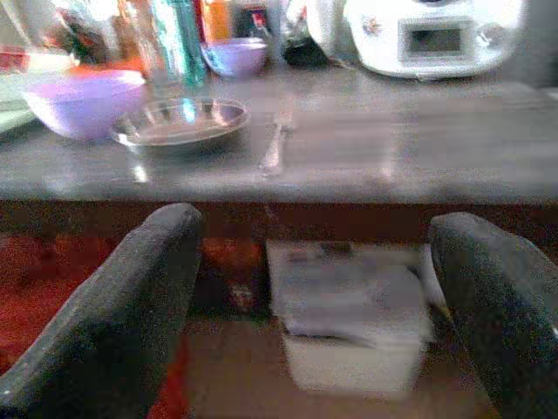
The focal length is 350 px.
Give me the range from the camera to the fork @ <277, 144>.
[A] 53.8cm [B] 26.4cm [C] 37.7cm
C
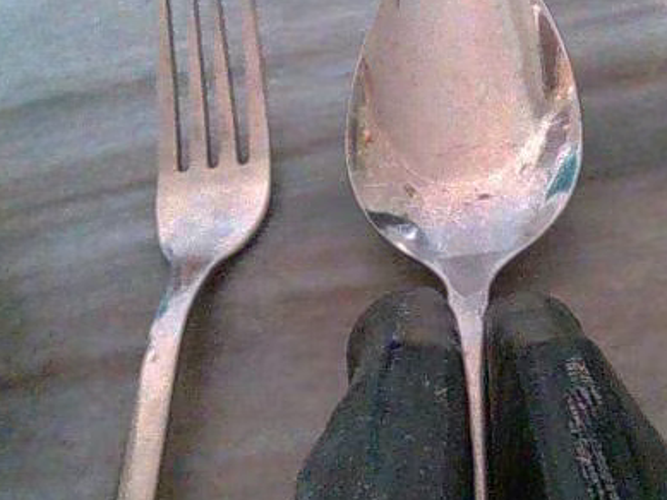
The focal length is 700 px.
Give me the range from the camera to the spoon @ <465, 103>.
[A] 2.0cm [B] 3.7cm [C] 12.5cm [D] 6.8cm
C
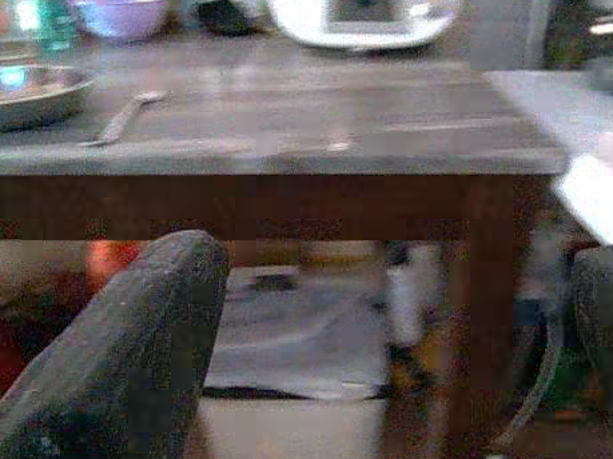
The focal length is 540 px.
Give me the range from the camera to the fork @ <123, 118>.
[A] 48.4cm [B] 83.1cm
A
